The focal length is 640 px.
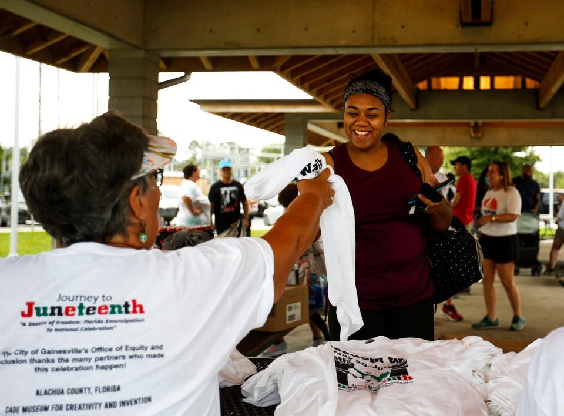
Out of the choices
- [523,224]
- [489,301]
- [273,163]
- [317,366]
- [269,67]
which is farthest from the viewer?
[523,224]

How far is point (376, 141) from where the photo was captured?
2.72 m

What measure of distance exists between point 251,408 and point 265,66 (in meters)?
7.57

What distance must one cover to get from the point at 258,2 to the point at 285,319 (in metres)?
3.85

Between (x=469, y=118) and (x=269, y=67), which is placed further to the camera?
(x=469, y=118)

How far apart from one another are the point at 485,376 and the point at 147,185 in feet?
3.88

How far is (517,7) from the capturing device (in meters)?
6.63

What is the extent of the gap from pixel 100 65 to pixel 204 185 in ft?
113

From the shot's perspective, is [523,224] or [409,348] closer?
[409,348]

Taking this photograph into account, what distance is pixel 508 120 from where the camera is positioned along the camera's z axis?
42.0ft

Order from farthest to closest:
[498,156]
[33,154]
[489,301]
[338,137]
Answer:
[498,156] > [338,137] > [489,301] > [33,154]

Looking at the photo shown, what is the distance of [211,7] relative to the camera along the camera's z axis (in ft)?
23.2

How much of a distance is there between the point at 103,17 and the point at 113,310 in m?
5.68

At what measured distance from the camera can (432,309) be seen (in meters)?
2.70

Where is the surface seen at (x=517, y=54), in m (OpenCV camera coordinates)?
(4.09, -2.66, 11.04)

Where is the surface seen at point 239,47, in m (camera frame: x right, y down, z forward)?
(-0.47, -1.78, 7.04)

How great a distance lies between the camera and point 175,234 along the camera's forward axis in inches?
239

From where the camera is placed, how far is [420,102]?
13055 mm

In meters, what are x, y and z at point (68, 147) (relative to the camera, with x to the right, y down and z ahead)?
(-0.42, -0.12, 1.25)

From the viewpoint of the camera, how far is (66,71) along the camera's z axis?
9.38 meters

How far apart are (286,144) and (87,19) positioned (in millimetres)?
8168

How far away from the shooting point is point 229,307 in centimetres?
127

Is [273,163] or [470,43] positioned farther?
[470,43]
